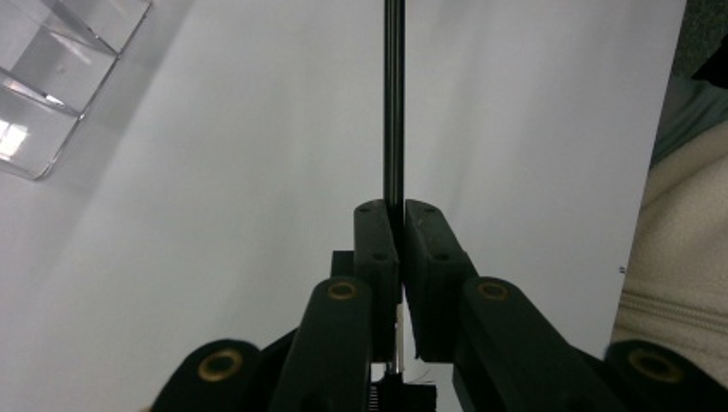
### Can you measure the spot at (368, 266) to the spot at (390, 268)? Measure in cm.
About 0.5 centimetres.

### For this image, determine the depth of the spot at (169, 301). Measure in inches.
Roughly 7.3 inches.

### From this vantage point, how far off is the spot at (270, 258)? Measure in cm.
18.8 centimetres.

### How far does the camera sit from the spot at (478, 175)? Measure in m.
About 0.192 metres.

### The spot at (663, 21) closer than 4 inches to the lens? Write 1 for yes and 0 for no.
0

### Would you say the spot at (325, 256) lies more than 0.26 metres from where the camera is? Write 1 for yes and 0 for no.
0

